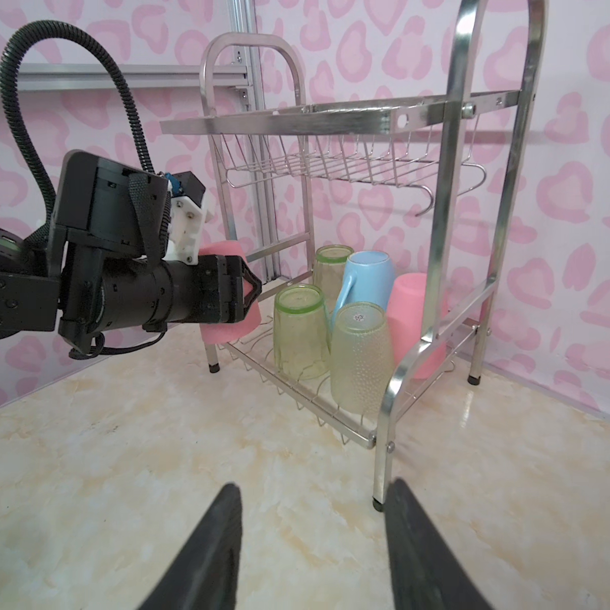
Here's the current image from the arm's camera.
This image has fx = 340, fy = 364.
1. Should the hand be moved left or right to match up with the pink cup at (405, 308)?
right
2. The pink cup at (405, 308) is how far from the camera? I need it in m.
0.387
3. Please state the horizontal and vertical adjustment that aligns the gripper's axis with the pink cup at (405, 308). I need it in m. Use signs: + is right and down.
(0.113, 0.088)
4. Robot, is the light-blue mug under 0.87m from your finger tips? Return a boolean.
true
